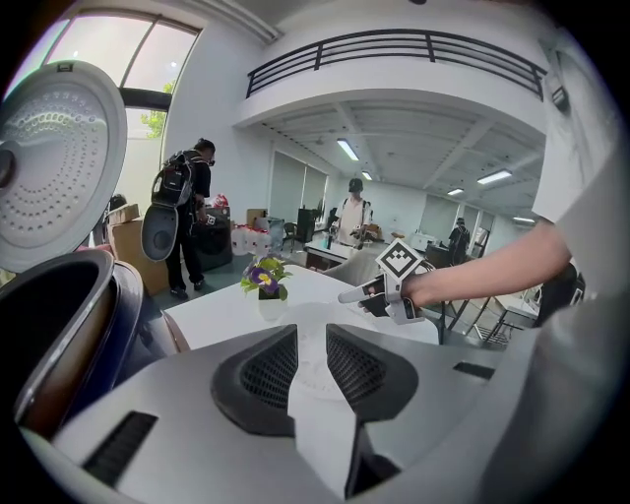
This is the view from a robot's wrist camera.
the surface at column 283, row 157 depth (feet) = 11.1
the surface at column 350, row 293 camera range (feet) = 1.0
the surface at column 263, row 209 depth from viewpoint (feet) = 11.2
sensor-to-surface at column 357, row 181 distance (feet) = 6.0
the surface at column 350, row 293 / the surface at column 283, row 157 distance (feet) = 13.2
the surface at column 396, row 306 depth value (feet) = 0.9
